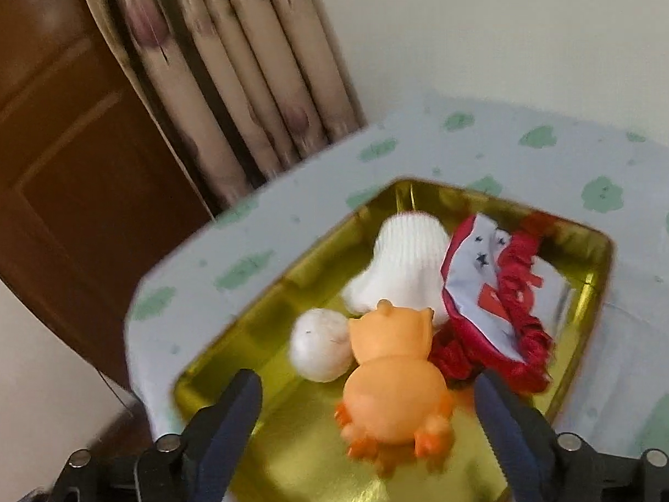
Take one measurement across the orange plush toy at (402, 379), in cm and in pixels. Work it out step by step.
Physical size ≈ 4.7 cm
Endpoints: (348, 379), (444, 379)
Size in pixels = 444 − 348 = 96 px
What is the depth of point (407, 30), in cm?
47.7
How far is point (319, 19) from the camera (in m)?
0.576
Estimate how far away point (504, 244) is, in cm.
19.9
